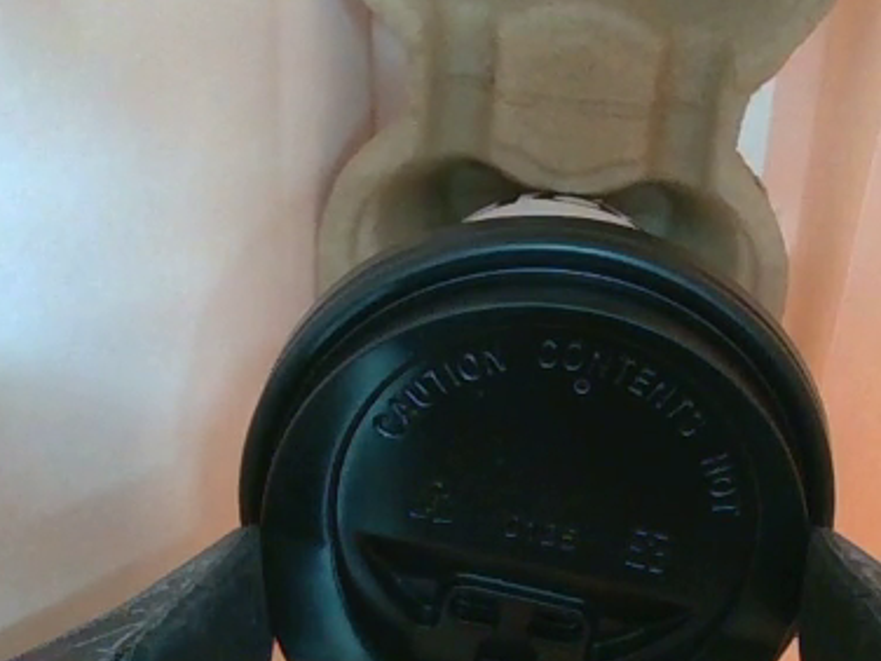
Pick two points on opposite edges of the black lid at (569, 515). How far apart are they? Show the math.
Actual span ≈ 7.9 cm
Edge pixels: (259, 410), (798, 594)
Span in pixels = √((798 - 259)² + (594 - 410)²) = 570 px
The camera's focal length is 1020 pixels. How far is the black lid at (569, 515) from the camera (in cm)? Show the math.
Depth = focal length · actual span / span in pixels = 1020 · 7.9 / 570 = 14.1 cm
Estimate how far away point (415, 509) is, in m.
0.139
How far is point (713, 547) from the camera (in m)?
0.139
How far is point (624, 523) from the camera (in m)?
0.139
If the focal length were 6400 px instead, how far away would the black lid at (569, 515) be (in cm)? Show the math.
Depth = focal length · actual span / span in pixels = 6400 · 7.9 / 570 = 88.7 cm
